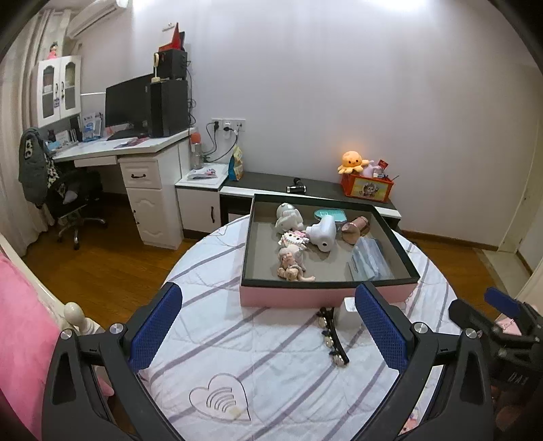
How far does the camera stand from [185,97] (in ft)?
3.768

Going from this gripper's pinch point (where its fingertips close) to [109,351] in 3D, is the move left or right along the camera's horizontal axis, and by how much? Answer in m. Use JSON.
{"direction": "left", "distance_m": 0.054}

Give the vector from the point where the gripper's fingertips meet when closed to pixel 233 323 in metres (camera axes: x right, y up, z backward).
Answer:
(-0.044, -0.100, -0.125)

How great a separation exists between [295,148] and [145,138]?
1032 millimetres

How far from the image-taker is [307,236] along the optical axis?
0.386 m

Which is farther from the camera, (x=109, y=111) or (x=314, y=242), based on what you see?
(x=109, y=111)

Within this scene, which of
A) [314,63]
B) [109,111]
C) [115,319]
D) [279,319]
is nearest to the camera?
[279,319]

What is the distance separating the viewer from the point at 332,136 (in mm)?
1301

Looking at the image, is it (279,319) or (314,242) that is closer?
(279,319)

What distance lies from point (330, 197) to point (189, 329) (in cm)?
119.3

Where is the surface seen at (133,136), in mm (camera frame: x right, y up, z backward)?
(-949, 621, -1179)

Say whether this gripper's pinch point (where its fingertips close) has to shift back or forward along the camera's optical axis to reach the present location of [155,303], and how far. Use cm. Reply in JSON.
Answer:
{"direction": "back", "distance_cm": 5.0}

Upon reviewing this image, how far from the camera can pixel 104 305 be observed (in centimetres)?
88.9

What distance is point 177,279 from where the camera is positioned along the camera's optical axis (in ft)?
1.012

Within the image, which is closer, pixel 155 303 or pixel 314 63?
pixel 155 303

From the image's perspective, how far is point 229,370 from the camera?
19.8 centimetres

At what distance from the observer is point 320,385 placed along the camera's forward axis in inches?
7.28

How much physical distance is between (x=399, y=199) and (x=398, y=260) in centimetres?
145.5

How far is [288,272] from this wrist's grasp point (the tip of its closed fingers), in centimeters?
16.5

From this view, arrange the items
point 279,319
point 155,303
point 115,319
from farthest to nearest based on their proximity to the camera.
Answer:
point 115,319, point 279,319, point 155,303

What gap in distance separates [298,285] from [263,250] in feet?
0.442

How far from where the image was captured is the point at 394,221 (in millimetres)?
1183

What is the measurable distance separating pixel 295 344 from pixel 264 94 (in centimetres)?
139.9

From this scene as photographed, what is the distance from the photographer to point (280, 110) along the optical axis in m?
1.253

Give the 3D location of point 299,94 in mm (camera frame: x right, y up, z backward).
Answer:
(222, 844, -1173)

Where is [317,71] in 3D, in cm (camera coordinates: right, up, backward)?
(33.6, 98.3, -106.5)

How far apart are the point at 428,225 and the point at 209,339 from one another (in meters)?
2.090
